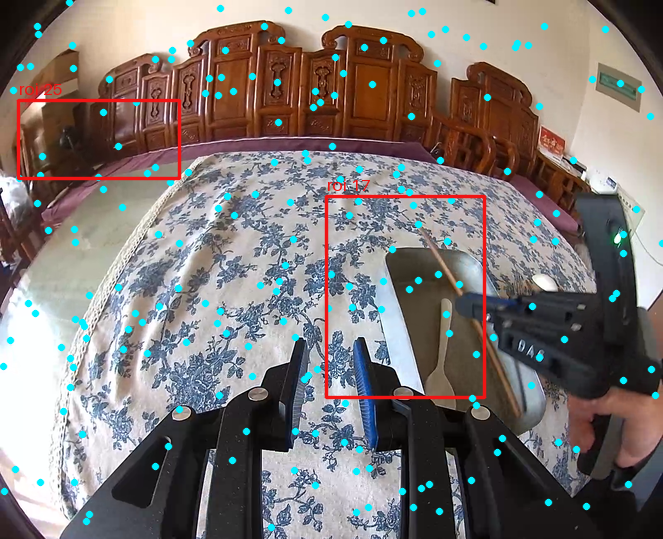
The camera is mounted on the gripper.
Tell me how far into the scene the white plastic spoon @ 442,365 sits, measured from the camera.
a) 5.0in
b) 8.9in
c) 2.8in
b

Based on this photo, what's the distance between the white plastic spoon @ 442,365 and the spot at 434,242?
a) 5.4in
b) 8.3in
b

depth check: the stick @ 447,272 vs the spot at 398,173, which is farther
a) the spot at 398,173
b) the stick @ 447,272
a

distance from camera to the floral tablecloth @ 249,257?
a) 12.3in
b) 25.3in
a

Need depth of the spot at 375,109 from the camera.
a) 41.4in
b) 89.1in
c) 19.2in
a

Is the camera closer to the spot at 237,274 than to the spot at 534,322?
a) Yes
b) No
b

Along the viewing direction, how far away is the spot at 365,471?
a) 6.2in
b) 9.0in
a

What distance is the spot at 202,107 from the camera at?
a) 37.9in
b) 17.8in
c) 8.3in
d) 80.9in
a

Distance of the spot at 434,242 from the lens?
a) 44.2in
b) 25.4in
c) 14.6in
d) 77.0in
c

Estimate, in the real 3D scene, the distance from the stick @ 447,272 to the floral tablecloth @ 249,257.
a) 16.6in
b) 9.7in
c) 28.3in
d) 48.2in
b

